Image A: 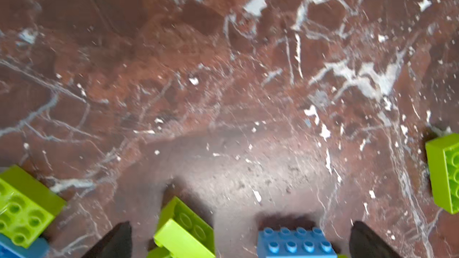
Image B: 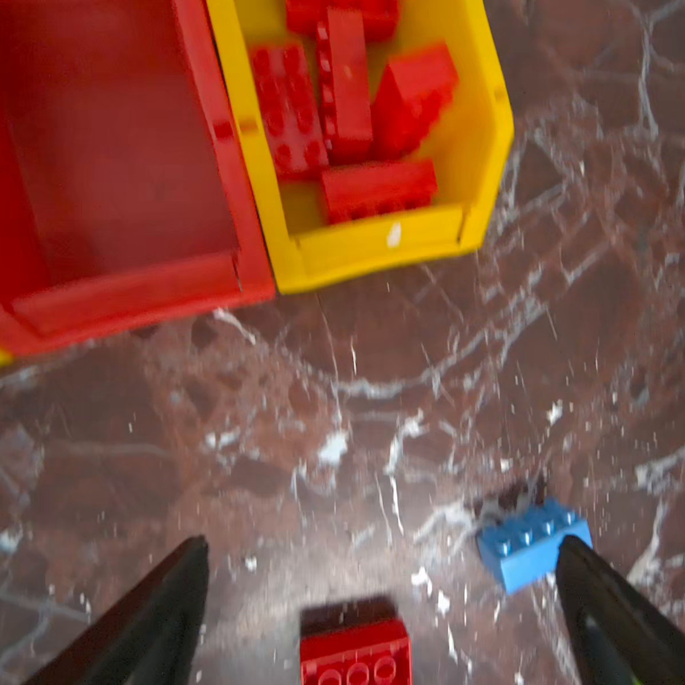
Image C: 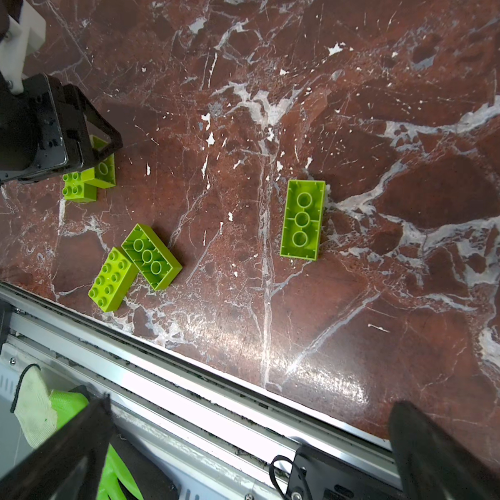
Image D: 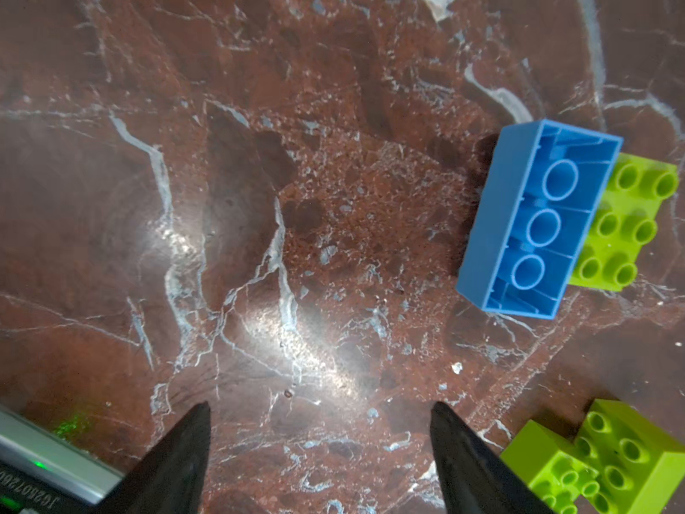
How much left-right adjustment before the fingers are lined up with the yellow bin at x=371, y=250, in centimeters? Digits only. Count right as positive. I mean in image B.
-0.3
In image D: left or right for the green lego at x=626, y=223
right
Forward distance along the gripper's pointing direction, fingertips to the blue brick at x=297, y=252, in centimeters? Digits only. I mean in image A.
6.9
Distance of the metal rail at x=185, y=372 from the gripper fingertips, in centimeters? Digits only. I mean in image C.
23.6
